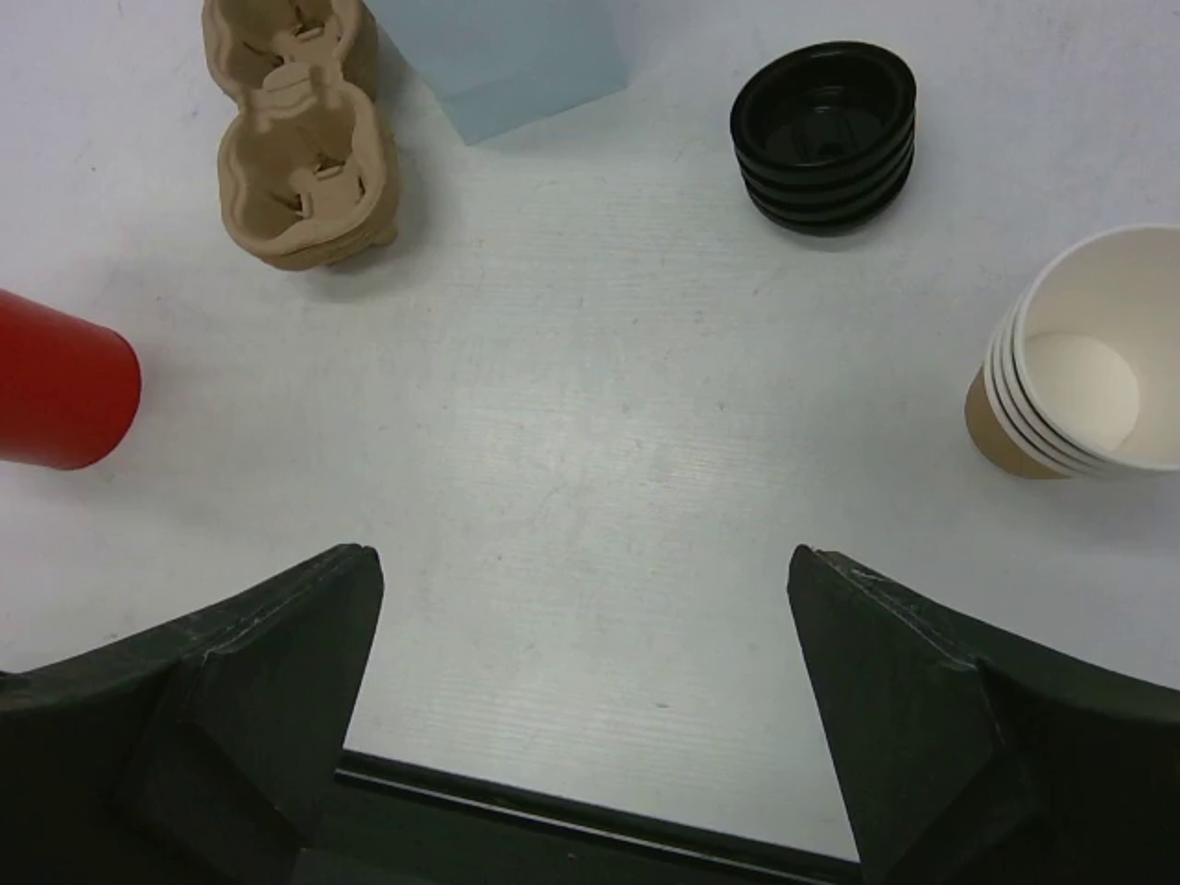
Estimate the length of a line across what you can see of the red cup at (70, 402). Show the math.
Real span ≈ 10.4 cm
Edge pixels: (70, 316), (70, 469)
Span in the image = 469 − 316 = 153 px
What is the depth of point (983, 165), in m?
0.40
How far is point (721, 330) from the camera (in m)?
0.41
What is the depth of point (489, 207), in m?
0.46
